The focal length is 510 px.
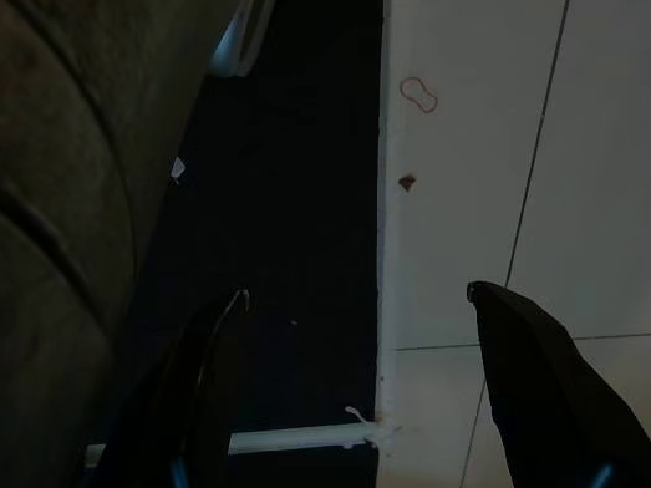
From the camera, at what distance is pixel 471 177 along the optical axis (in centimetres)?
57.4

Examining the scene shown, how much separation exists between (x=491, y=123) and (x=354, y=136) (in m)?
0.150

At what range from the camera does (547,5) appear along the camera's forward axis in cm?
49.3

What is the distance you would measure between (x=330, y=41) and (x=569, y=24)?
0.241 metres

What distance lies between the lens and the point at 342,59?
505 millimetres

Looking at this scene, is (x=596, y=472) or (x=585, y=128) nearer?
(x=596, y=472)

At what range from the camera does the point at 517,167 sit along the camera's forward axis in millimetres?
570

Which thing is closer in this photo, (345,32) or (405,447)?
(345,32)

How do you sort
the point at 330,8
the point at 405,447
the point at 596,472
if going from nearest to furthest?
the point at 596,472 < the point at 330,8 < the point at 405,447

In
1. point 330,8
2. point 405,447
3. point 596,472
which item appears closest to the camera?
point 596,472

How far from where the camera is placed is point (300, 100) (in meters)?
0.523

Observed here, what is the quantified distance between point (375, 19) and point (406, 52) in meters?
0.046

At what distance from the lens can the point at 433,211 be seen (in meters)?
0.589

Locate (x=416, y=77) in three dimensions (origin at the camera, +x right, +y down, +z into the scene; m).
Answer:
(0.094, -0.172, 0.517)

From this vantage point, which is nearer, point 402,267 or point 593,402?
point 593,402

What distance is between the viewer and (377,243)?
1.964 ft

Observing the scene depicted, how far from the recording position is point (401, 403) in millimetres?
773

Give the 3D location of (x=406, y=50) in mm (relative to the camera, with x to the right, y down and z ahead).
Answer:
(82, -196, 504)

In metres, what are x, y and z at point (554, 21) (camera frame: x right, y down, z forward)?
(0.230, -0.223, 0.500)

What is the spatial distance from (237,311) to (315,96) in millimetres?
455

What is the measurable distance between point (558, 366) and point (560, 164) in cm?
55.1

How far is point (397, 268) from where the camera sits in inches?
24.35

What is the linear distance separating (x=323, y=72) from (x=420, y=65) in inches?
3.93
